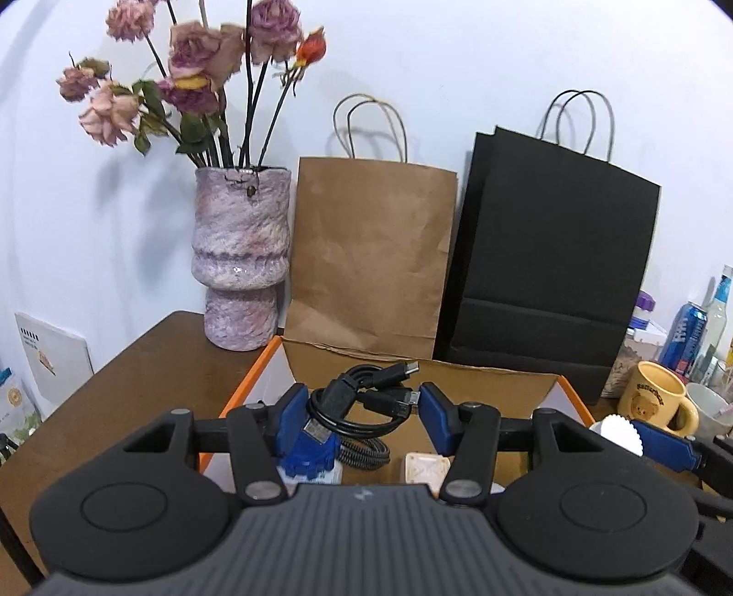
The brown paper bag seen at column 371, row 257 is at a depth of 43 centimetres.
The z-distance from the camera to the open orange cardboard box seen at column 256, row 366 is 30 centimetres.
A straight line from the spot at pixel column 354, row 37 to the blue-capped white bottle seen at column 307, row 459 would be 51 centimetres long.
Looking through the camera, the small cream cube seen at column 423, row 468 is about 26 centimetres away.
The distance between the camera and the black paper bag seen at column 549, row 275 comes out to 37 centimetres.
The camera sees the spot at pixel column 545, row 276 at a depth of 37 centimetres.
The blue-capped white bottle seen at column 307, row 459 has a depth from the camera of 22 centimetres.
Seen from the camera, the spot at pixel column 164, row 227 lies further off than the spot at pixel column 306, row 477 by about 29 centimetres.
